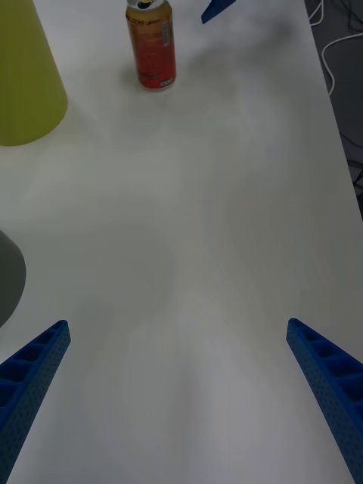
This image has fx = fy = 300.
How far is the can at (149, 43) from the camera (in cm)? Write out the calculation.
Actual span: about 6.1 cm
Endpoints: (132, 45), (173, 42)
Span in the image = sqrt((173 - 132)^2 + (45 - 42)^2) = 41 px
Depth = focal length * actual span / span in the image = 300 * 6.1 / 41 = 44.6 cm
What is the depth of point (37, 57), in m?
0.373
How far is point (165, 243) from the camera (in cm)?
37.7
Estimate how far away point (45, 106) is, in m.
0.435
